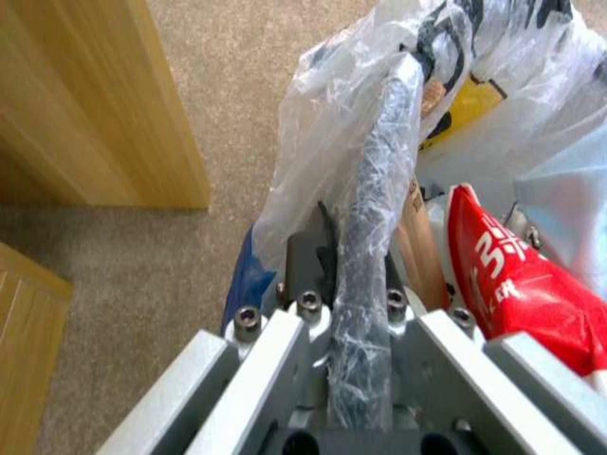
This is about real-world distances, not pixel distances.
As the crow flies, the spot at pixel (492,235) to the spot at pixel (133,275) is 0.390 m.
Judging by eye, the spot at pixel (177,139) is 0.313 m from the camera.
The depth at the spot at pixel (133,275) is 0.383 m.
The spot at pixel (127,94) is at a depth of 0.266 m.
Behind the spot at pixel (492,235), at a greater camera distance, sits the spot at pixel (52,311), by 0.226 m.
The spot at pixel (262,382) is at a depth of 0.072 m.
